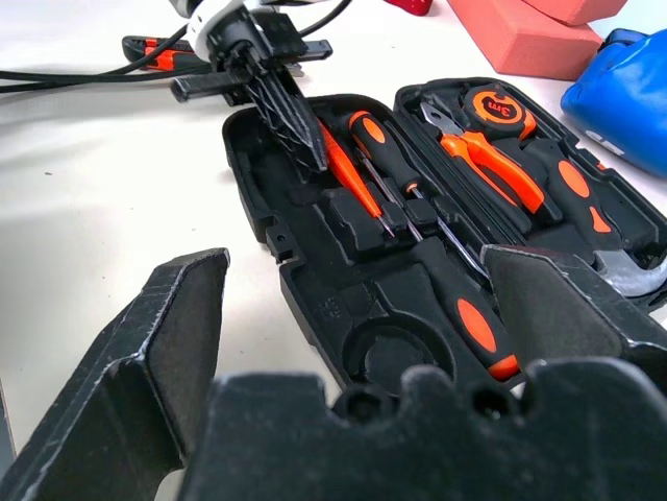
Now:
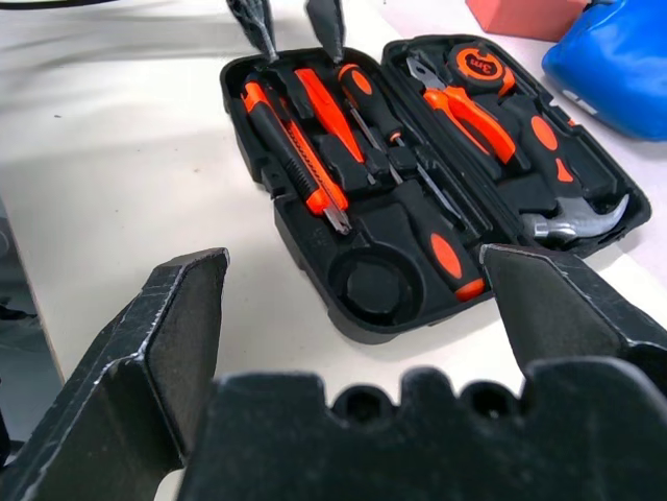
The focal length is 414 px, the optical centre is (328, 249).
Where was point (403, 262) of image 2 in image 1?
[428, 334]
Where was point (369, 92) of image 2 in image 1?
[382, 140]
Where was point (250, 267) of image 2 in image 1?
[251, 343]
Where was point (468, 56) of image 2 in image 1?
[485, 99]
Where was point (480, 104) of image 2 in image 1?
[502, 150]
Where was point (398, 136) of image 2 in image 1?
[415, 187]
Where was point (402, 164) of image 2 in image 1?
[421, 218]
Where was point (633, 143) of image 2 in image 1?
[666, 184]
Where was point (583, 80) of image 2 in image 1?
[609, 121]
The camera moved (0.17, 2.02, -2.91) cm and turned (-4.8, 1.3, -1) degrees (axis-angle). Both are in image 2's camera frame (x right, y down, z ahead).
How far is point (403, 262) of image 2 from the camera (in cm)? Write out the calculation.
Same point in image 1: (428, 334)
Lens distortion: small
Without the rotation = (428, 334) rotated by (4.8, -1.3, 1) degrees = (416, 300)
Disparity in y = 300 - 262 = 38 px
Pixels from centre = 300 - 249 = 51 px
Depth = (focal length * move down - pixels from centre * move ahead) / disparity = (414 * 2.02 - 51 * (-2.91)) / 38 = (836.28 - (-148.41)) / 38 = 984.69 / 38 = 25.9 cm
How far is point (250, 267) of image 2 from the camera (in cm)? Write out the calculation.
Same point in image 1: (251, 343)
Lens distortion: small
Without the rotation = (251, 343) rotated by (4.8, -1.3, 1) degrees = (241, 306)
Disparity in y = 306 - 267 = 39 px
Pixels from centre = 306 - 249 = 57 px
Depth = (focal length * move down - pixels from centre * move ahead) / disparity = (414 * 2.02 - 57 * (-2.91)) / 39 = (836.28 - (-165.87)) / 39 = 1002.15 / 39 = 25.7 cm
